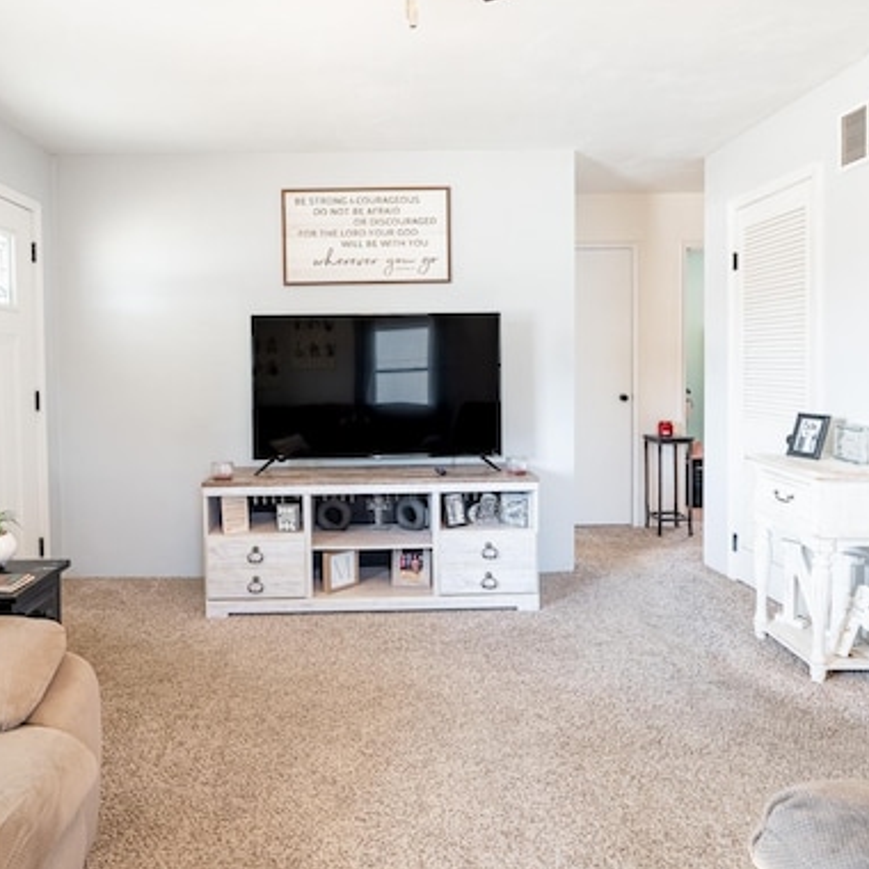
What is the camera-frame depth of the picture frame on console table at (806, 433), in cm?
269.1
